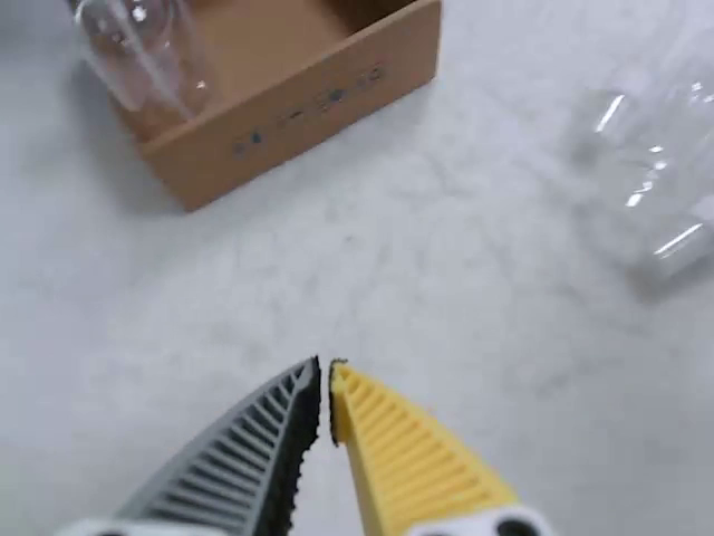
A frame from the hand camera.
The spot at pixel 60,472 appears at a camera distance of 226 mm.
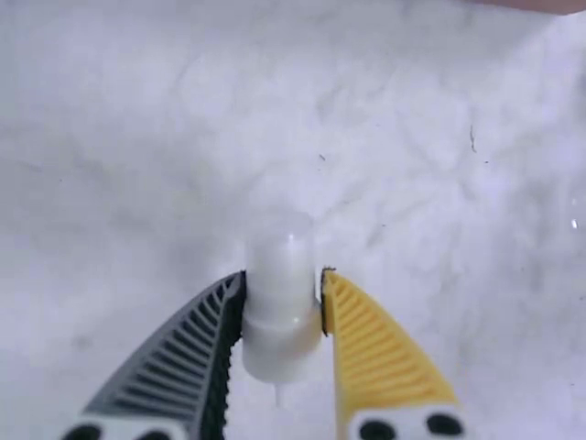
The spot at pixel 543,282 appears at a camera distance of 187 mm.
